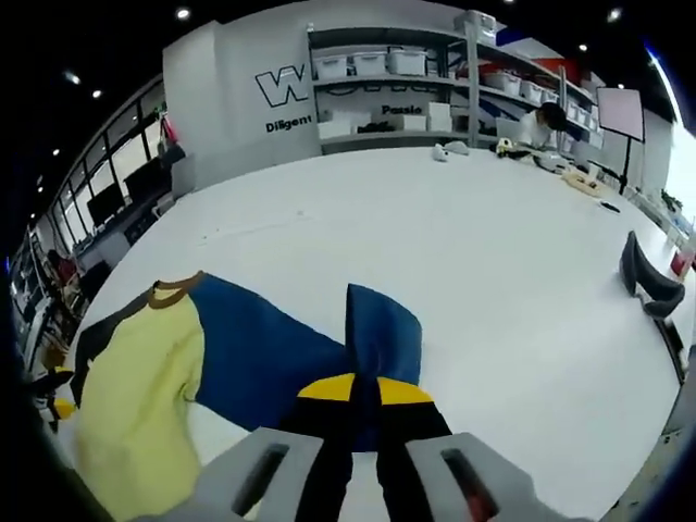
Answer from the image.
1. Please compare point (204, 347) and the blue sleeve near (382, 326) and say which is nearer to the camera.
The blue sleeve near (382, 326)
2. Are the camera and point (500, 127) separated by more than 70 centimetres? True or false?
True
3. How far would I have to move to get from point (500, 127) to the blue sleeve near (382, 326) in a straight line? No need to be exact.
217 centimetres
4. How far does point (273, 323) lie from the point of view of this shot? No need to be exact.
23 centimetres
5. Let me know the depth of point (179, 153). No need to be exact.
164 centimetres
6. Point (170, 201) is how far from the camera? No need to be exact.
163 centimetres
